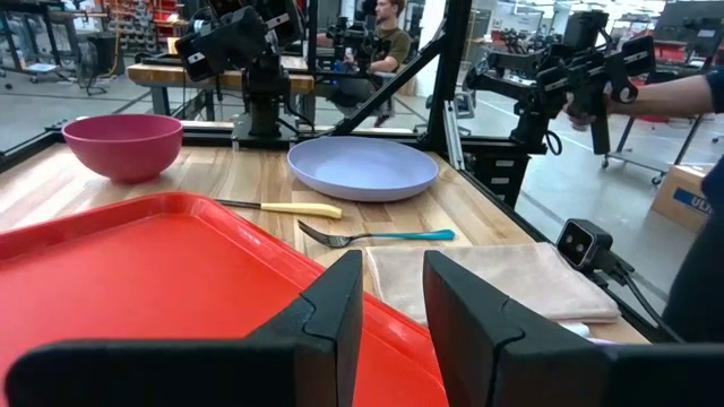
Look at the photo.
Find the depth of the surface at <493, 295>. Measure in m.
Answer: approximately 0.075 meters
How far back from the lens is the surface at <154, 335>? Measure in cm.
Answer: approximately 29.4 centimeters
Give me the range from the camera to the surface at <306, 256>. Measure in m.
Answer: approximately 0.377 meters
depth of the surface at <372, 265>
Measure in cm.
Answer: approximately 39.2 centimeters
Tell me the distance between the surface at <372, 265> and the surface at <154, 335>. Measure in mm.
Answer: approximately 208 millimeters
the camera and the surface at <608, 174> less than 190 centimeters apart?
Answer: no
